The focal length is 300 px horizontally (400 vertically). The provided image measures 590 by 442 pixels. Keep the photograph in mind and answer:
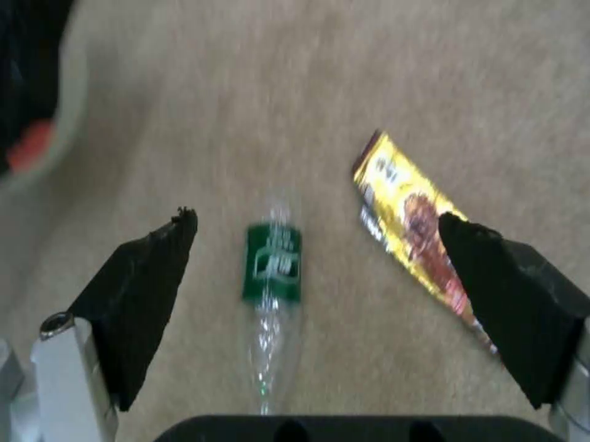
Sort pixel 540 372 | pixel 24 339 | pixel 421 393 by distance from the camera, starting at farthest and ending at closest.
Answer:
pixel 24 339, pixel 421 393, pixel 540 372

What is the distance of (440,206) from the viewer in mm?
317

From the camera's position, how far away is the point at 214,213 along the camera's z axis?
1.170ft

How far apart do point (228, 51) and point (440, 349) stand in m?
0.403

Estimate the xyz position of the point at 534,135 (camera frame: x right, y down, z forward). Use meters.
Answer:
(0.283, -0.076, 0.349)

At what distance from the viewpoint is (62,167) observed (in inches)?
15.82

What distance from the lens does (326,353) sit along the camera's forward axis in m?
0.294

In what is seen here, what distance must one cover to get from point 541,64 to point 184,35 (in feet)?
1.648

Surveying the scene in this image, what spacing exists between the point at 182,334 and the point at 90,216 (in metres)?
0.178

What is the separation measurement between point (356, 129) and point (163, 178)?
0.818 ft

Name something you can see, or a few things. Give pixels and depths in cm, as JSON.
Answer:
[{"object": "wrapper", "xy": [408, 224], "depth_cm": 31.4}, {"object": "bottle", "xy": [272, 264], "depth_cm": 26.6}]

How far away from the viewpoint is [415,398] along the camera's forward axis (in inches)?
10.78

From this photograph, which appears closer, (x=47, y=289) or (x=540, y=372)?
(x=540, y=372)

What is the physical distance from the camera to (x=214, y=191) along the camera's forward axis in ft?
1.203

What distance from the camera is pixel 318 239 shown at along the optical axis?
1.095ft

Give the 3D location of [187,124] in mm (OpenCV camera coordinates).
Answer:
(-148, -99, 405)

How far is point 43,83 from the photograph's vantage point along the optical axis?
0.660 feet

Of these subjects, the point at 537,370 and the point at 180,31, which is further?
the point at 180,31
